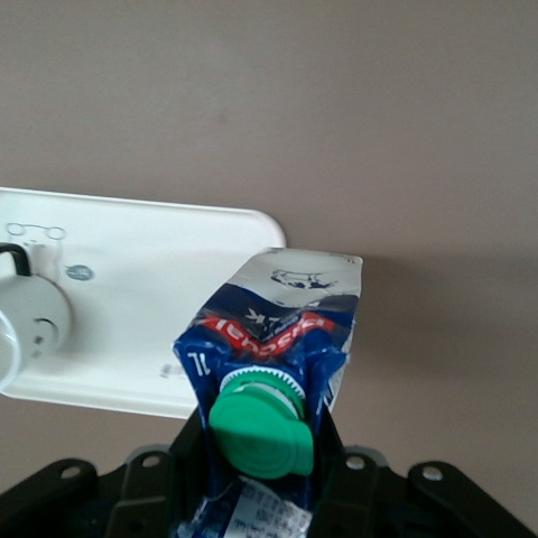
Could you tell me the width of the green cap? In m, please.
0.028 m

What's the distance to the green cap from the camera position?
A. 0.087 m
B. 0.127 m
B

